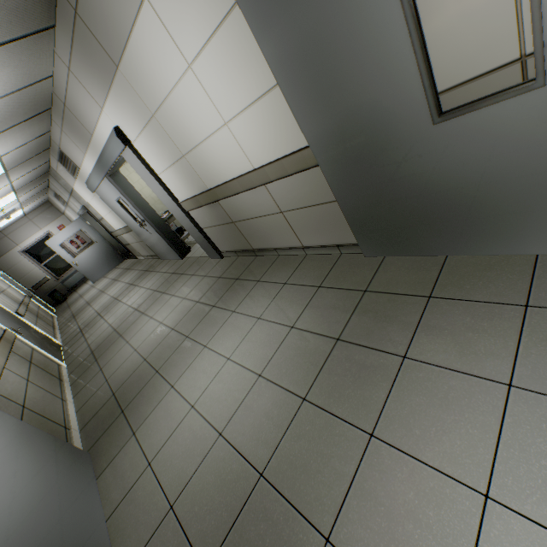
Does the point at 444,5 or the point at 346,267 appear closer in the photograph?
the point at 444,5

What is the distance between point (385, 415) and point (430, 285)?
3.23 ft

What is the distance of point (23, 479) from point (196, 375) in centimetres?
131

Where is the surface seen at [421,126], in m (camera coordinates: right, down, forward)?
(0.85, -0.84, 1.56)

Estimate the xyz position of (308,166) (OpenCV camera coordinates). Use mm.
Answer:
(287, -889, 2268)

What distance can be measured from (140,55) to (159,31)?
1.42 feet

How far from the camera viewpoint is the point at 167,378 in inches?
116

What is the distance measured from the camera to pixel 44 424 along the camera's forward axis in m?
2.79

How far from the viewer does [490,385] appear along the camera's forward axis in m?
1.35

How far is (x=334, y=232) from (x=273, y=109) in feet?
3.98

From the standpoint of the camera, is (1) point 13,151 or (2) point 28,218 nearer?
(1) point 13,151

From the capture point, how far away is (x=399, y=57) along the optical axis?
140cm

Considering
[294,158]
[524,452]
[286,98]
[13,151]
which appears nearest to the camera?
[524,452]

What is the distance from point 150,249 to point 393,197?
6489 mm

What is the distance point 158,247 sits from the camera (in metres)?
6.54

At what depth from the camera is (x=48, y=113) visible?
4.49 m

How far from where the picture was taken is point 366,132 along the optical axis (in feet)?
5.80

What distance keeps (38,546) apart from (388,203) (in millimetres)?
2957

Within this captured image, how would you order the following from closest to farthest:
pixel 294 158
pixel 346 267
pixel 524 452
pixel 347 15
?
1. pixel 524 452
2. pixel 347 15
3. pixel 294 158
4. pixel 346 267

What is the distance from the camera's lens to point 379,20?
1340 millimetres

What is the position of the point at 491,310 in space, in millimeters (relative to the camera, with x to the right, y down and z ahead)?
(1284, 219, 1608)

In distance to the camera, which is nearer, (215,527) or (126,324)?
(215,527)

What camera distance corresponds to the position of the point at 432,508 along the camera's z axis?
114 centimetres
